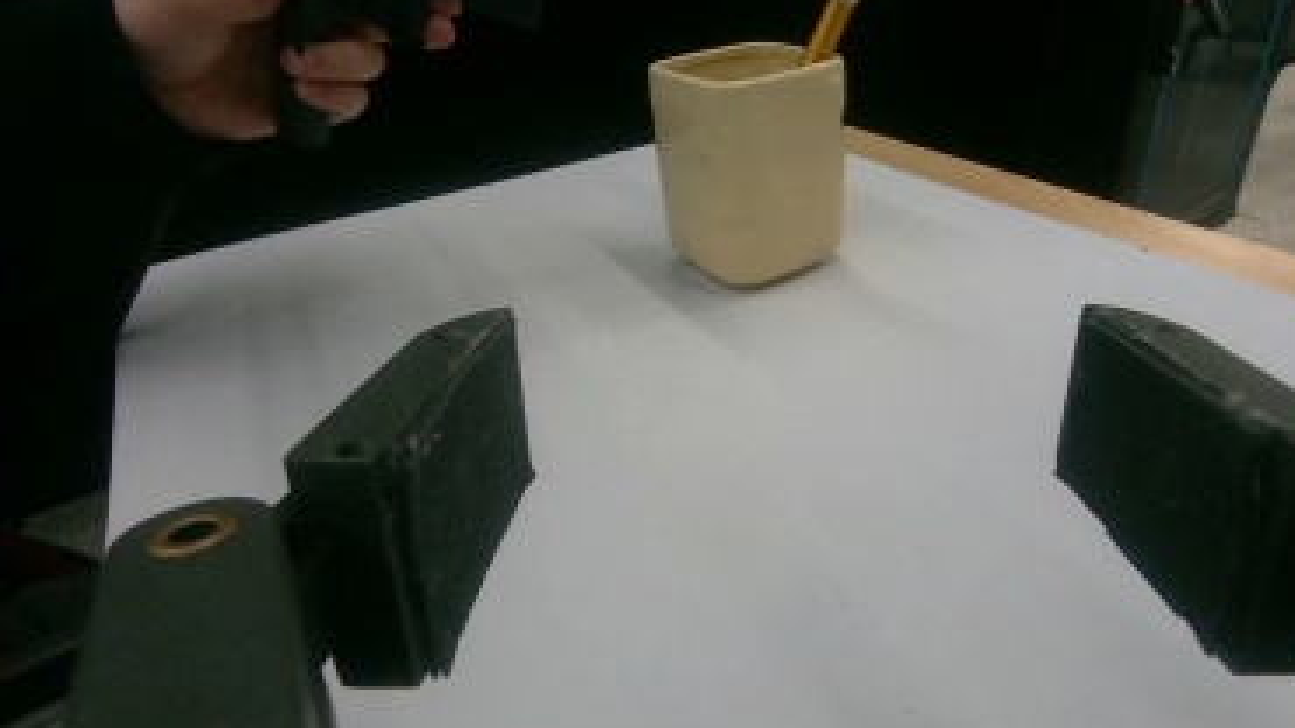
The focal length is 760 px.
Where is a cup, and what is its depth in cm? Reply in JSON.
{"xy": [750, 106], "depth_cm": 35.9}
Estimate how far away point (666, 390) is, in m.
0.34
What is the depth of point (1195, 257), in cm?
45.8
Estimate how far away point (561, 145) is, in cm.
78.2
